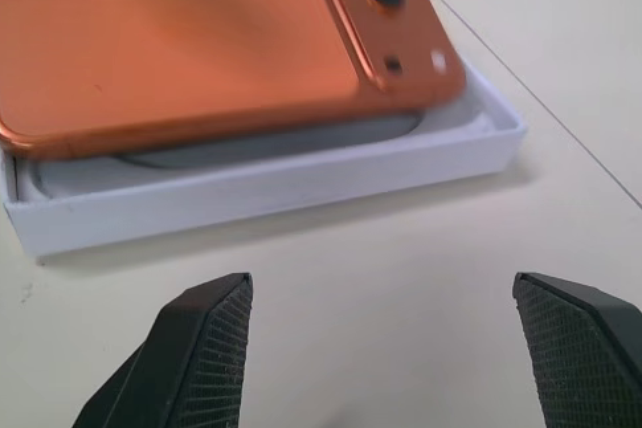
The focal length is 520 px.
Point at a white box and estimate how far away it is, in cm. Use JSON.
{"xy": [268, 184], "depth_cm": 17.3}
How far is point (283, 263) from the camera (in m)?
0.171
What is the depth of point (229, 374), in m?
0.083
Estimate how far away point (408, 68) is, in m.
0.195
